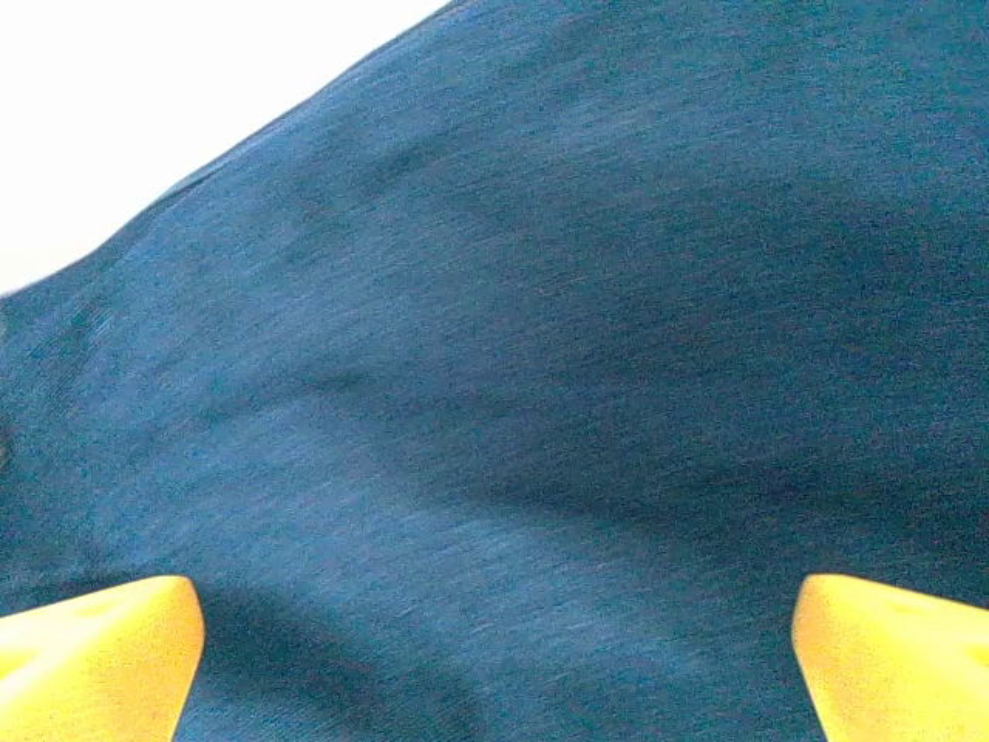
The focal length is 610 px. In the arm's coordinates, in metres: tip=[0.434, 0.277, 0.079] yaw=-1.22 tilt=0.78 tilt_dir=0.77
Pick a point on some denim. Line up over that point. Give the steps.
Denim: at (567, 339)
Spot straight below the gripper: (569, 584)
Gap right in the image: about 0.002 m
Gap up in the image: about 0.055 m
Image right, in the arm's axes = (cos(yaw), sin(yaw)) = (cos(-1.22), sin(-1.22)) = (0.344, -0.939)
Image up, in the arm's axes = (-sin(yaw), cos(yaw)) = (0.939, 0.344)
Move = gap right * image right + gap up * image up = 0.002 * (0.344, -0.939) + 0.055 * (0.939, 0.344) = (0.052, 0.017) m
Goal = tip + move = (0.434, 0.277) + (0.052, 0.017) = (0.486, 0.294) m
Distance to move = sqrt(0.052^2 + 0.017^2) = 0.055 m
Lined up to begin with (within 0.02 m)? 0.055 >= 0.02, so no
